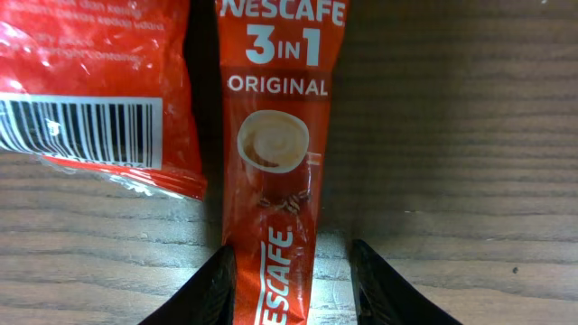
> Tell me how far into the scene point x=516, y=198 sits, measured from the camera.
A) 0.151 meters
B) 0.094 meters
B
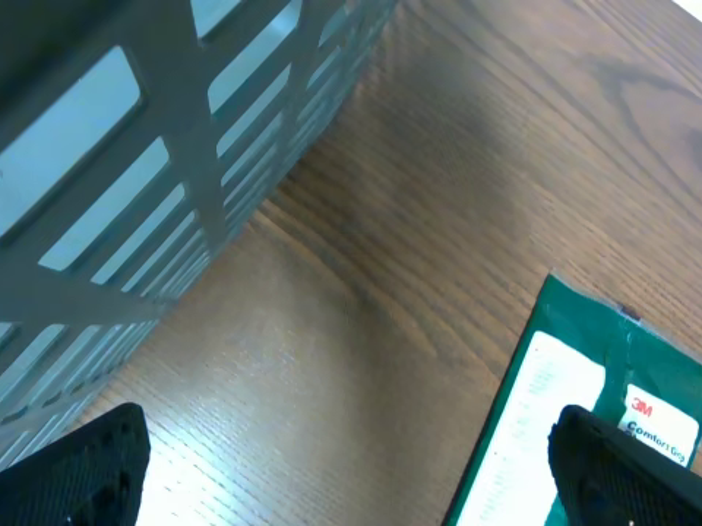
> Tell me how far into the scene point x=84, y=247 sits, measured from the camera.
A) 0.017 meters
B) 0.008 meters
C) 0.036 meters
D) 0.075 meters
D
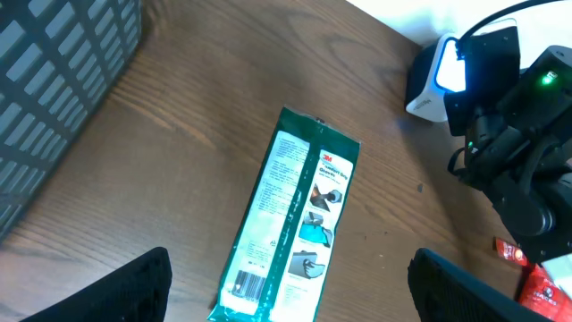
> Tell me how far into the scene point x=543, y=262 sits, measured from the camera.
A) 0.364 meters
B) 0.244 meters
B
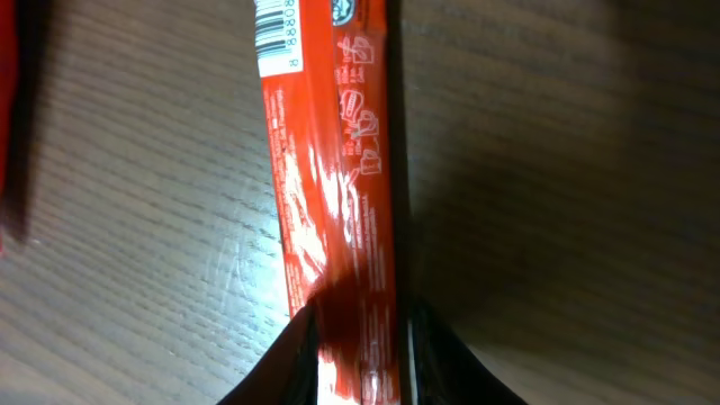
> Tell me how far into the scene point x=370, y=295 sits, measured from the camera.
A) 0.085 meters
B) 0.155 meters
A
